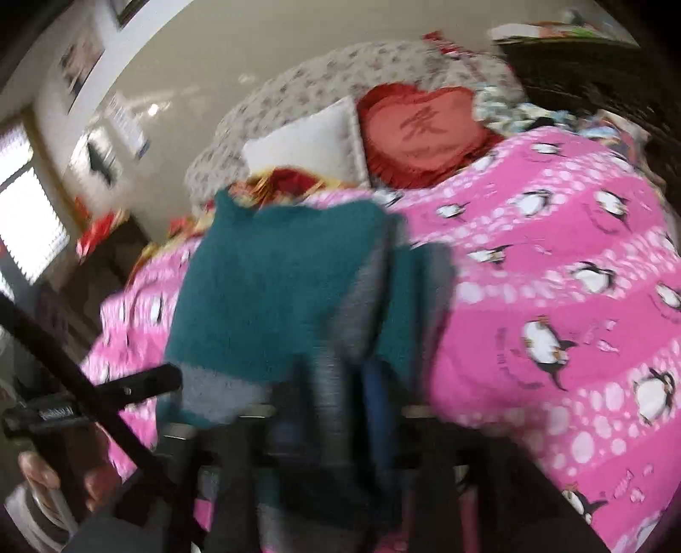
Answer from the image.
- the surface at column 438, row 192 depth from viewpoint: 38.3 cm
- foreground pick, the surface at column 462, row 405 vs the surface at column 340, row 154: The surface at column 462, row 405
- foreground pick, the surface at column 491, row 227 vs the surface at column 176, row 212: The surface at column 491, row 227
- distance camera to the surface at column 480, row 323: 15.9 cm
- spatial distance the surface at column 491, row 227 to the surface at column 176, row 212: 174.5 cm
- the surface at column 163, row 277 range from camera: 49.2 cm
